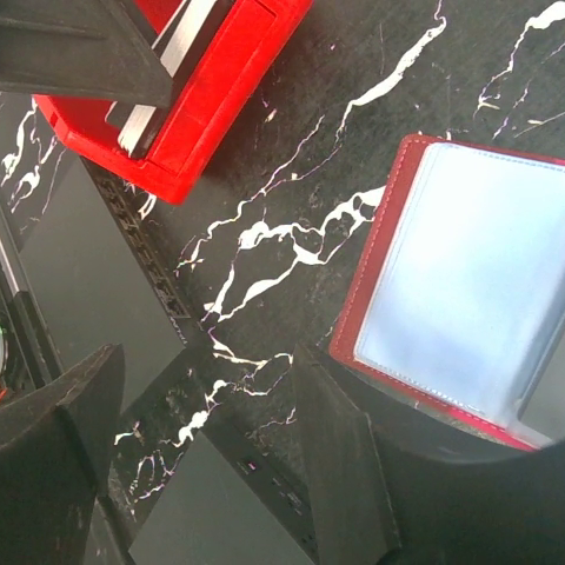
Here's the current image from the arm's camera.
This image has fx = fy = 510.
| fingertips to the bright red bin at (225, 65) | 14.8 cm |
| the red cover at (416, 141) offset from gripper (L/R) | Right by 8.8 cm |
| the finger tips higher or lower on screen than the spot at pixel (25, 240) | Lower |
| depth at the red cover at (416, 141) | 21.3 cm |
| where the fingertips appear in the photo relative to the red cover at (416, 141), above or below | Below |
